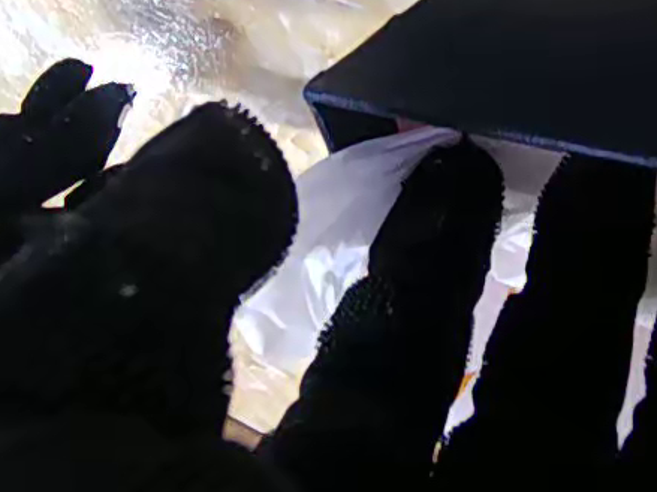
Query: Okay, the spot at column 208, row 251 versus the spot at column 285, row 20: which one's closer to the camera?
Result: spot at column 208, row 251
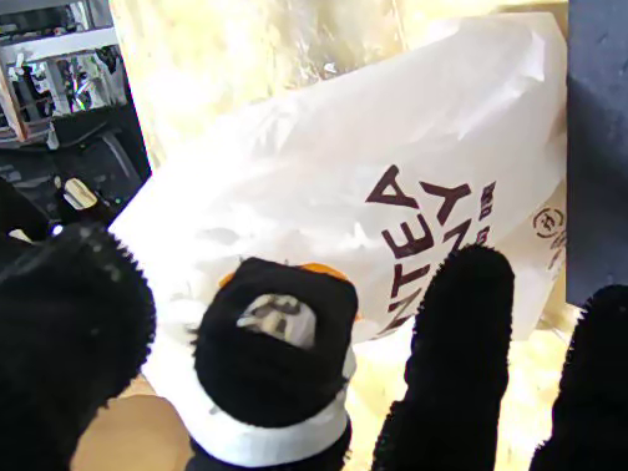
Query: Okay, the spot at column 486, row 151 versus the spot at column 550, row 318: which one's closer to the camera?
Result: spot at column 486, row 151
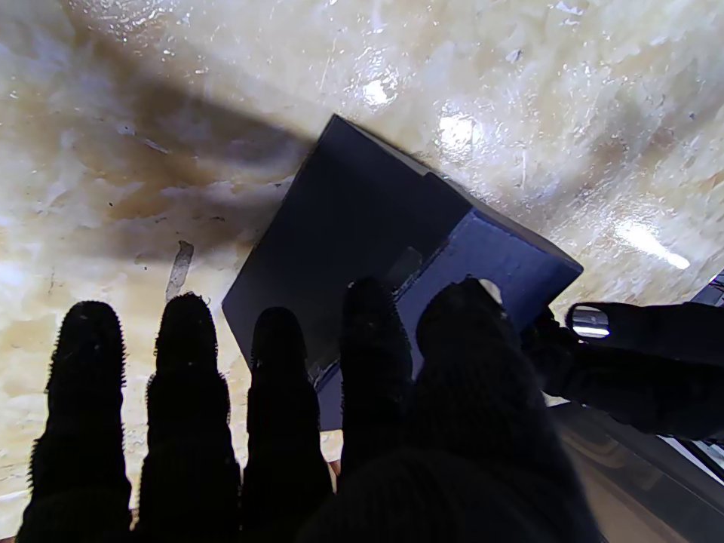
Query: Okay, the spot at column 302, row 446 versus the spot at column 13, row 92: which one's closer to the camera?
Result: spot at column 302, row 446
